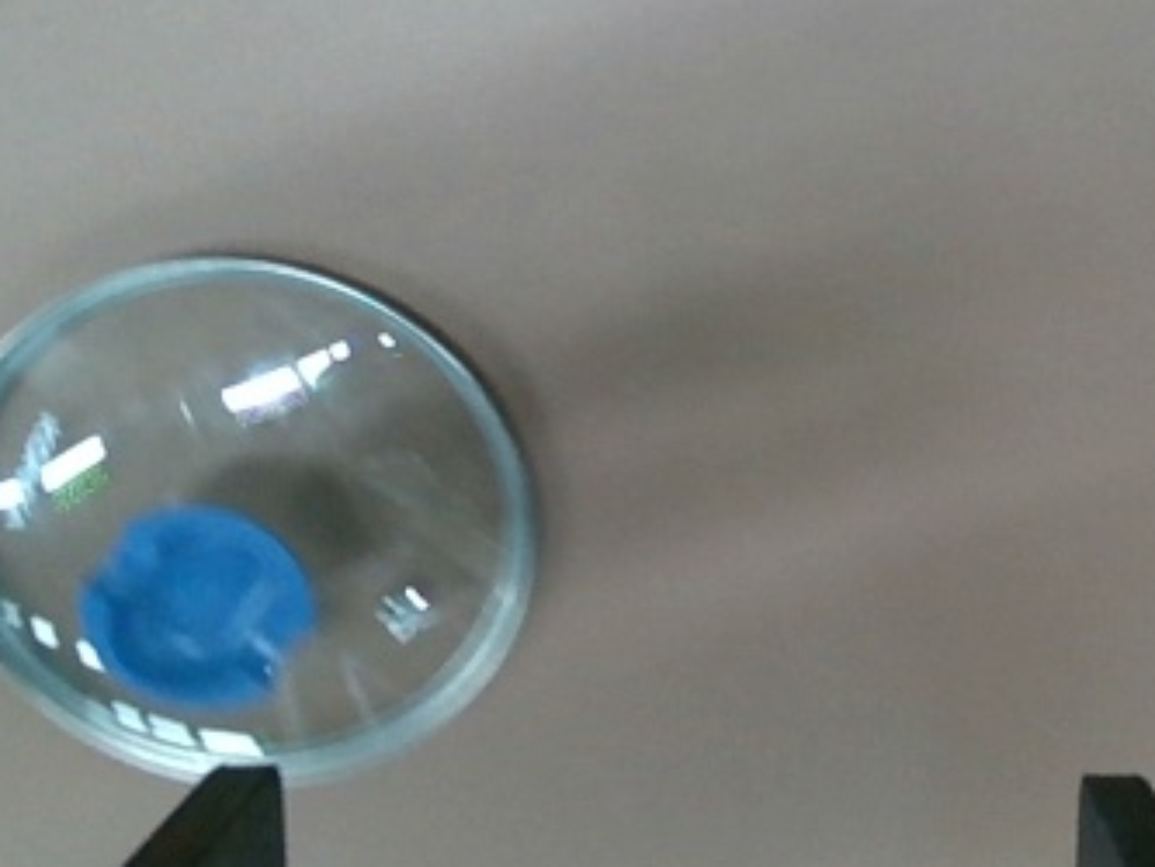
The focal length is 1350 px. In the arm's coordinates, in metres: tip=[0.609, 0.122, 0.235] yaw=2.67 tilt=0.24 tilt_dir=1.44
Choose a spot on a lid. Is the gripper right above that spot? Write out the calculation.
Lid: pixel (244, 532)
Where the gripper would land: (667, 239)
Gap right in the picture ≈ -0.123 m
Gap up in the picture ≈ -0.069 m
Picture right, in the arm's axes = (cos(yaw), sin(yaw)) = (cos(2.67), sin(2.67)) = (-0.891, 0.454)
Picture up, in the arm's axes = (-sin(yaw), cos(yaw)) = (-0.454, -0.891)
Move = gap right * picture right + gap up * picture up = -0.123 * (-0.891, 0.454) + (-0.069) * (-0.454, -0.891) = (0.141, 0.006) m
New position = tip + move = (0.609, 0.122) + (0.141, 0.006) = (0.750, 0.128) m
Distance to move = sqrt(0.141^2 + 0.006^2) = 0.141 m
Lined up (within 0.02 m)? 0.141 >= 0.02, so no
